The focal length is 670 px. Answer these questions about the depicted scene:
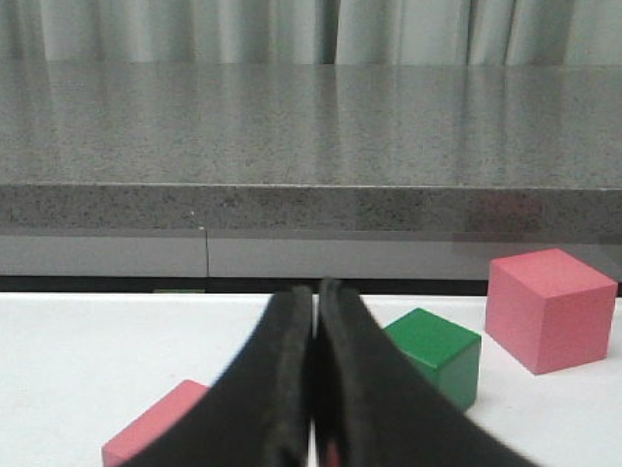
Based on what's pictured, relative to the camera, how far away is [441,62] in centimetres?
111.7

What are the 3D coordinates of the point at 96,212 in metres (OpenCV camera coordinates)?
(-0.177, -0.018, 0.555)

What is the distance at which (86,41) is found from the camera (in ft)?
3.816

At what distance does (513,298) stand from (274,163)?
0.236 m

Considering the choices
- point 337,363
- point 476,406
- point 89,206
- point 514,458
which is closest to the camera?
point 514,458

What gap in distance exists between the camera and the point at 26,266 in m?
0.586

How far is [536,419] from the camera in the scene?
0.428m

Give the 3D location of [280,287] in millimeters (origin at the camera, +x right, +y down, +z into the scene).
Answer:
(-27, 47, 589)

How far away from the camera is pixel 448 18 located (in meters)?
1.086

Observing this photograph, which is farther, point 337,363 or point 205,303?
point 205,303

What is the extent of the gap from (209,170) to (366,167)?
13.7 centimetres

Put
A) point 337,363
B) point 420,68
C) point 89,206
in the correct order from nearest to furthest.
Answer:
point 337,363
point 89,206
point 420,68

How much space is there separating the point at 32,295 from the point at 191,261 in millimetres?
136

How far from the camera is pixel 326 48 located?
1141 millimetres

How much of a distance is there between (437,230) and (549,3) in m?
0.728

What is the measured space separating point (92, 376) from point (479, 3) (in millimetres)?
889

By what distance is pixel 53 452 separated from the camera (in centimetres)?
40.5

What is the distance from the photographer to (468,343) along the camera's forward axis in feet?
1.362

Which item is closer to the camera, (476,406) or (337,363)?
(337,363)

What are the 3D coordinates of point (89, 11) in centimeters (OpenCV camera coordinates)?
(-38.6, -38.6, 114.6)

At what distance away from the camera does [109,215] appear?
1.823 feet

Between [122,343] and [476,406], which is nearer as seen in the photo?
[476,406]

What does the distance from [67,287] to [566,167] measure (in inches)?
17.60
